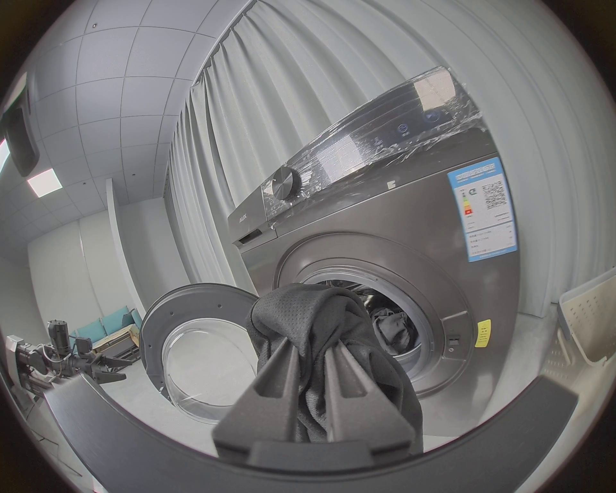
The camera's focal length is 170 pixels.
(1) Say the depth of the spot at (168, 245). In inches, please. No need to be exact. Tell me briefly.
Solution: Looking through the camera, the spot at (168, 245) is about 125 inches away.
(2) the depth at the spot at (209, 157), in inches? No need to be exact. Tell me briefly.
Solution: Relative to the camera, the spot at (209, 157) sits at a depth of 49 inches.
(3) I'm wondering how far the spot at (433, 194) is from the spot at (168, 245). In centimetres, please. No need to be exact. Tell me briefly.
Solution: The distance from the spot at (168, 245) to the spot at (433, 194) is 454 centimetres.
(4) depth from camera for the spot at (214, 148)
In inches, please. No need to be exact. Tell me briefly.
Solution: The spot at (214, 148) has a depth from the camera of 48 inches.
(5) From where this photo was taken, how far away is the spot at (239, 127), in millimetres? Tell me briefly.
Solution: From where the picture was taken, the spot at (239, 127) is about 1000 millimetres away.
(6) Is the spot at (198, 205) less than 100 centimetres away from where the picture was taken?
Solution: no
